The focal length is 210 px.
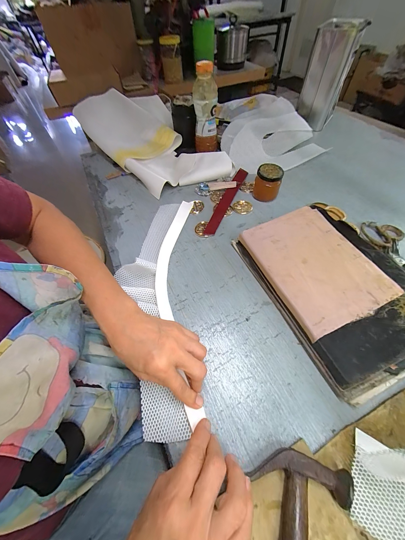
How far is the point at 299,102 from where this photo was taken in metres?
0.675

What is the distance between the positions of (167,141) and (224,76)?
76.3 cm

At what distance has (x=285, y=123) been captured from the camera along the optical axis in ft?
2.027

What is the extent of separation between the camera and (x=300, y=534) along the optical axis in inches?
7.70

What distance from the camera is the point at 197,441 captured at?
0.739ft

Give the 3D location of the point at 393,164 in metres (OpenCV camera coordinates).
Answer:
(0.526, -0.290, 0.568)

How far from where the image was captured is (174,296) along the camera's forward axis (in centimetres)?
37.5

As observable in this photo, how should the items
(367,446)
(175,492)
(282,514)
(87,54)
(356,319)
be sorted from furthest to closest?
(87,54), (356,319), (367,446), (282,514), (175,492)

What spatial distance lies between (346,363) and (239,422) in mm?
158

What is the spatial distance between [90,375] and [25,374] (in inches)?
5.15

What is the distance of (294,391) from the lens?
0.285 meters

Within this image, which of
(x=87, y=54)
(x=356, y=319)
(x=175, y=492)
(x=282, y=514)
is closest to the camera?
(x=175, y=492)

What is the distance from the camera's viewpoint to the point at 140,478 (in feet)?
1.123

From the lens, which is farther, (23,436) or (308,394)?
(308,394)

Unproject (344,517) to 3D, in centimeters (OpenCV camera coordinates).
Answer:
(14.7, 25.5, 21.2)

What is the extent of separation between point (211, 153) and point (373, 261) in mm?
474

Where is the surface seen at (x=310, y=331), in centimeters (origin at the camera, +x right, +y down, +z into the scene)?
(15.1, 8.7, 29.0)

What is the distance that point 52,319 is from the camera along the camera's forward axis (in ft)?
0.811

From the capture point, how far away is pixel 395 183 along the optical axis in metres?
0.527

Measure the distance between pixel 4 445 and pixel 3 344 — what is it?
0.084 metres

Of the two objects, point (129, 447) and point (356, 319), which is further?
point (129, 447)

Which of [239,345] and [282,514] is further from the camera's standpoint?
[239,345]

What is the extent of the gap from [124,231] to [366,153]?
0.731 m
